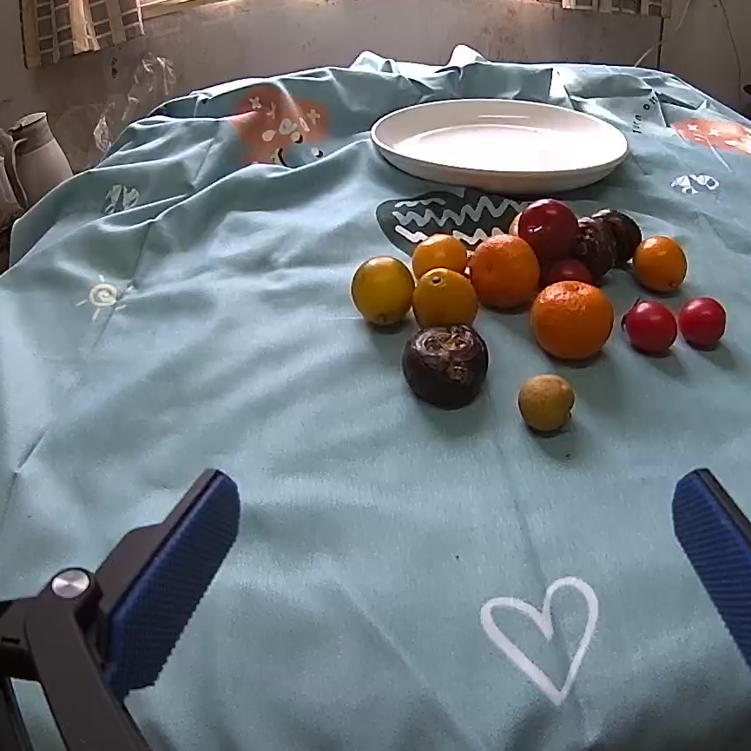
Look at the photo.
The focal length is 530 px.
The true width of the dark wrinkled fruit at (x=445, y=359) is 4.2 centimeters.
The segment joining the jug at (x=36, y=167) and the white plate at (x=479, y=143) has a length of 89.5 centimeters.
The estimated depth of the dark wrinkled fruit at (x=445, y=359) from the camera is 26.1 centimeters.
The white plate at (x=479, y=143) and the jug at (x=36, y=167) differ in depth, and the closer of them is the white plate.
